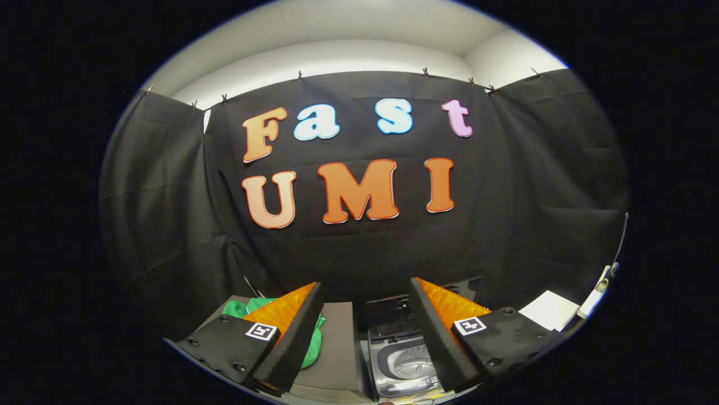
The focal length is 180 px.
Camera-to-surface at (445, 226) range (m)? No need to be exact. 0.97 m.
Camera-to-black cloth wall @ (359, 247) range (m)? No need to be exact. 0.96 m.
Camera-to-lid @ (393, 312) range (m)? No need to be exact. 0.47 m.
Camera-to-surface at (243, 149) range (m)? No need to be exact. 0.89 m.
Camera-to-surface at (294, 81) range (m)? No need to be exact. 0.88 m.
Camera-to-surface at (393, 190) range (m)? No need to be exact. 0.94 m.
